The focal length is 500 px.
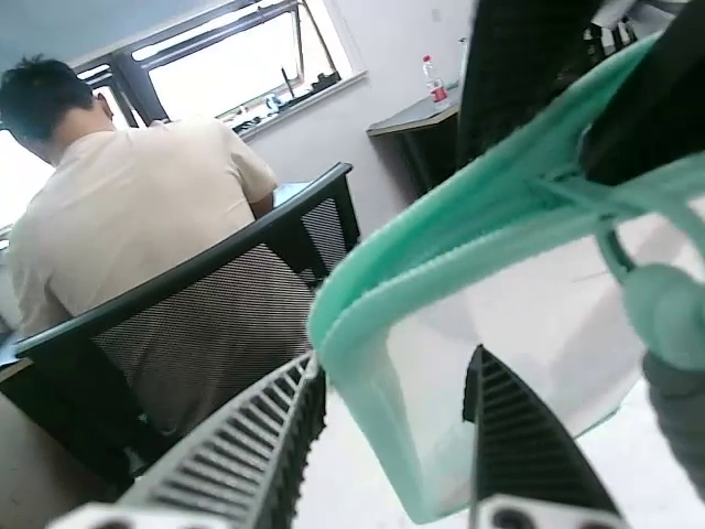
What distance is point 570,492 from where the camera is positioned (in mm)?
70

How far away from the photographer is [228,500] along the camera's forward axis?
3.29 inches

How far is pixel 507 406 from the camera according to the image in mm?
89

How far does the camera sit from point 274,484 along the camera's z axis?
0.089 m

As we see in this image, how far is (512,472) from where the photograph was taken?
7.3 centimetres

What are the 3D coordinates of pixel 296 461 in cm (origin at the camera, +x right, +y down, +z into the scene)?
(-0.9, 4.0, 9.9)

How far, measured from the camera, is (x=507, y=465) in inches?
2.91

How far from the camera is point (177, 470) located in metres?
0.087

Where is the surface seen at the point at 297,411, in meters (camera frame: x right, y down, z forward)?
(-0.009, 0.033, 0.106)

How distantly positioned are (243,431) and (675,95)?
9.9 centimetres

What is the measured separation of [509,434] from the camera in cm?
8.1

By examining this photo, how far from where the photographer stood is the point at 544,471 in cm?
7.3

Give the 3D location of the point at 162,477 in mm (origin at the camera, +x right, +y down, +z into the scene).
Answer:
(-30, 37, 85)
